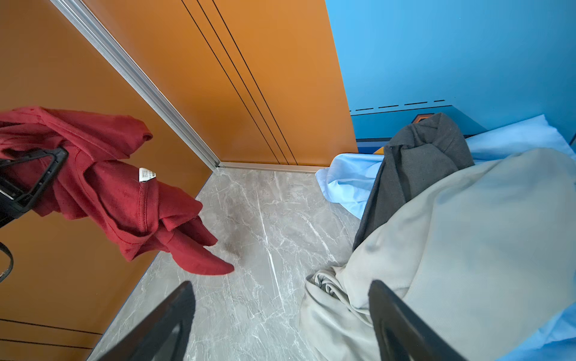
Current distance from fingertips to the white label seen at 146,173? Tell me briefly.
I'd put it at 28.7 centimeters.

